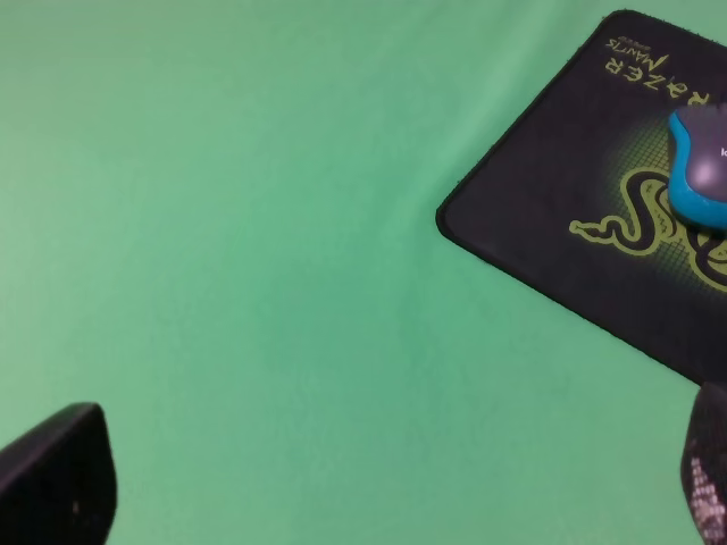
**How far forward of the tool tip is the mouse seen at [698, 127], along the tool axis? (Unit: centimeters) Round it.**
32 cm

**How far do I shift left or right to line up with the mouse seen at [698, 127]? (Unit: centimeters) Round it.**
20 cm to the right

